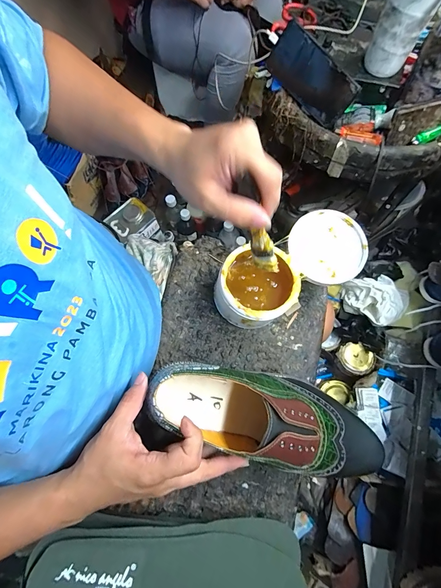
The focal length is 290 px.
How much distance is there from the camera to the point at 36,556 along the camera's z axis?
288 millimetres

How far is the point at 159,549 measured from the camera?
0.990 ft

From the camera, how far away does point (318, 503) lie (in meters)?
0.757

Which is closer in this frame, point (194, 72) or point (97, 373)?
point (97, 373)

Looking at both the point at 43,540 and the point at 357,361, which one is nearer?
the point at 43,540

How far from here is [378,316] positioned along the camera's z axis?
2.392ft

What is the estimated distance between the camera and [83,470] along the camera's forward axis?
0.265m

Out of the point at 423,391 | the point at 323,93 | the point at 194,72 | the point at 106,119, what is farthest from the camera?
the point at 194,72

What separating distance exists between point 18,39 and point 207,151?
0.639 ft

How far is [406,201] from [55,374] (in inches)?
31.28

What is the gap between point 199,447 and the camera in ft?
0.874

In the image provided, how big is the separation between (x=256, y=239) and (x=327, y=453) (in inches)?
9.97

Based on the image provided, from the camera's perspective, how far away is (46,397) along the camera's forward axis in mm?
248

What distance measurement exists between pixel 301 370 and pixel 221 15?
3.195ft

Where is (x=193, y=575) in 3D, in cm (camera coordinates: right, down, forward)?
(-2.8, 29.6, 30.1)

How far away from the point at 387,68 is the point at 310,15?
0.242m

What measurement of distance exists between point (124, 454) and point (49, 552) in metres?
0.140

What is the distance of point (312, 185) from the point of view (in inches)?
30.35

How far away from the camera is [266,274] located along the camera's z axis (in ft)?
1.364

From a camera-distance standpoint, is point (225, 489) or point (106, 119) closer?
point (106, 119)

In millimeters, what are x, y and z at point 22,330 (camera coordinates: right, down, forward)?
(-144, 26, 209)

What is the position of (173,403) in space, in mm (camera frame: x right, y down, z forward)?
(-57, 132, 344)

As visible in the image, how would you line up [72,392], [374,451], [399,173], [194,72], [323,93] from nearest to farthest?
1. [72,392]
2. [374,451]
3. [399,173]
4. [323,93]
5. [194,72]
